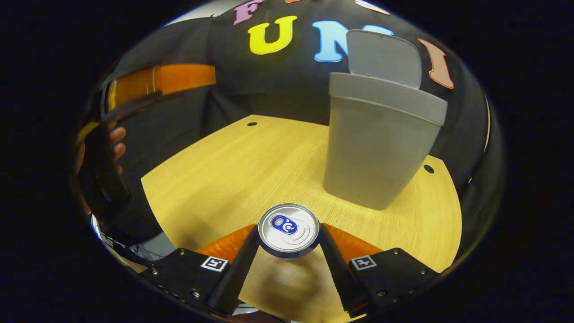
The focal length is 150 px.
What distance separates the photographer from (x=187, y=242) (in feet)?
0.671

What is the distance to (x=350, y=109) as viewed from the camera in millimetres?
182

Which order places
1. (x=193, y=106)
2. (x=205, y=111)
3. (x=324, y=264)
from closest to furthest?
(x=324, y=264)
(x=193, y=106)
(x=205, y=111)

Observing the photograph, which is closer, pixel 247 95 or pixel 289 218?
pixel 289 218

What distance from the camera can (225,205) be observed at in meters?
0.296

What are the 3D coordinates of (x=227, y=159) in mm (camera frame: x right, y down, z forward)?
(-205, -25, 448)

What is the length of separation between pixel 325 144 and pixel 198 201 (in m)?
0.457

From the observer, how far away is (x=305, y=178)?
368 millimetres

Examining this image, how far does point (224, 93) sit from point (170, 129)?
1.471 feet

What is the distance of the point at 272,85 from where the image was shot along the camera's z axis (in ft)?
2.020

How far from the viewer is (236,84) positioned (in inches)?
27.71

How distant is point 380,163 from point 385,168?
0.014 m

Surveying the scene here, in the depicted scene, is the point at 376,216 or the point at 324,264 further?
the point at 376,216

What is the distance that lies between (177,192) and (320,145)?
0.511 meters

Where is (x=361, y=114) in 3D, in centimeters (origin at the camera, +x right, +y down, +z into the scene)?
(10.6, -8.4, 17.7)

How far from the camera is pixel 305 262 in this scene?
190 mm

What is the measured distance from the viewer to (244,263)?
0.081 metres

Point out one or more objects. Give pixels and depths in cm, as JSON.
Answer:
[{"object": "grey garbage bin", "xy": [380, 139], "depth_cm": 18.2}, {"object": "pop can", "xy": [289, 230], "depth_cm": 12.5}, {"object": "wooden desktop", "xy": [232, 179], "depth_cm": 36.9}]
